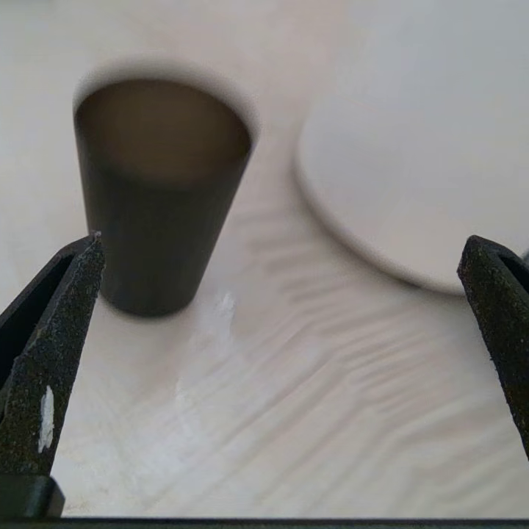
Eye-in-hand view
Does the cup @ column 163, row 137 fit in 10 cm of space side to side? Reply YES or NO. YES.
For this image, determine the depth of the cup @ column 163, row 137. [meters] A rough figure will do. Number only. 0.23
